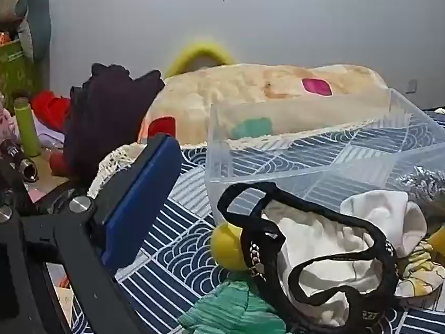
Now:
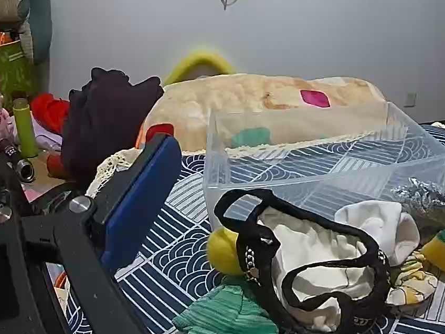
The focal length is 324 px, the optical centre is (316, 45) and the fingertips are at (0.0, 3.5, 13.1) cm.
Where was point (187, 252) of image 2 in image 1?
[191, 248]
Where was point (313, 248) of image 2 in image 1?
[318, 241]
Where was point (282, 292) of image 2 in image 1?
[288, 287]
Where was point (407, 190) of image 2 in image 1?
[413, 179]
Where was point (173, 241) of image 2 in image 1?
[177, 237]
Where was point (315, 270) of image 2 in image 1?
[322, 263]
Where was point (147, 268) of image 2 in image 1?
[151, 265]
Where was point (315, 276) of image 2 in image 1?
[321, 270]
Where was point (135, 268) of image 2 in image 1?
[139, 266]
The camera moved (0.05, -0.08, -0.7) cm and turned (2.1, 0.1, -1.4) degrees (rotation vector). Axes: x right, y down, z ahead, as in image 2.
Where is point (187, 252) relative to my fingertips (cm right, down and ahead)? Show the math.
Match in image 1: (191, 248)
Lens distortion: too large to triangulate
Depth ≈ 24.8 cm
Right of the camera ≈ -12.5 cm
Down from the camera ≈ 20.1 cm
Offset = (right, down, depth) - fingertips = (-12.5, 20.1, 24.8) - (0.0, 3.5, 13.1) = (-12.5, 16.6, 11.7) cm
Between the fingers? no
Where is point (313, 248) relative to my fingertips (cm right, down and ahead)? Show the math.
Match in image 1: (318, 241)
Lens distortion: too large to triangulate
Depth ≈ 23.2 cm
Right of the camera ≈ -0.3 cm
Down from the camera ≈ 17.0 cm
Offset = (right, down, depth) - fingertips = (-0.3, 17.0, 23.2) - (0.0, 3.5, 13.1) = (-0.3, 13.5, 10.1) cm
Between the fingers? no
